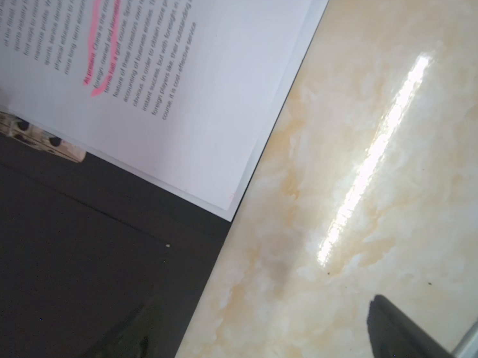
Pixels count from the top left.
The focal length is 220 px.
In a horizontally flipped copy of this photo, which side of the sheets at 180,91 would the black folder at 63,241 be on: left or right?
Right.
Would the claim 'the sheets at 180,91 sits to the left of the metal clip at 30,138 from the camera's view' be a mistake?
Yes.
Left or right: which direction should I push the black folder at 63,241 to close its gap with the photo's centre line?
Right.
